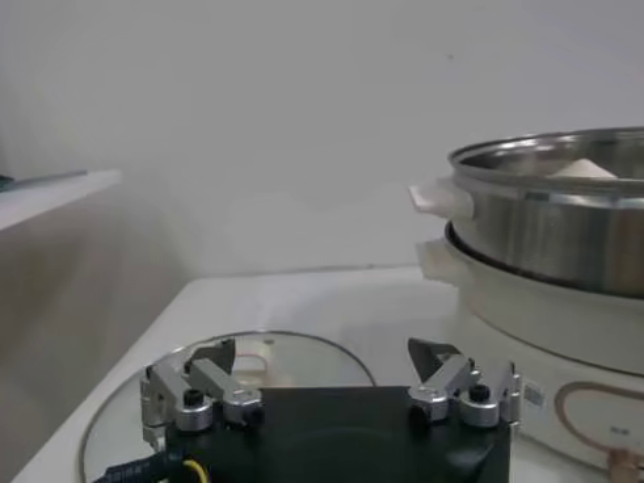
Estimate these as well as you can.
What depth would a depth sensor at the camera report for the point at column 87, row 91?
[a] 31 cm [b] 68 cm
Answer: [b]
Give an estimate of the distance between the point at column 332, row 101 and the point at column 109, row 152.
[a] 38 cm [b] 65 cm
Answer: [a]
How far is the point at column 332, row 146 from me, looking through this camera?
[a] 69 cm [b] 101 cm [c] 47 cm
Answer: [a]
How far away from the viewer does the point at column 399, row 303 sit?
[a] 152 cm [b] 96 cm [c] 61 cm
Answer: [c]
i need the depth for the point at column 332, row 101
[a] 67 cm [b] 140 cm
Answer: [a]
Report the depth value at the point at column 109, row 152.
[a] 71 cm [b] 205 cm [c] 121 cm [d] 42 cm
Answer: [a]
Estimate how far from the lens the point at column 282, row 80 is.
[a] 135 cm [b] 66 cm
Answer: [b]
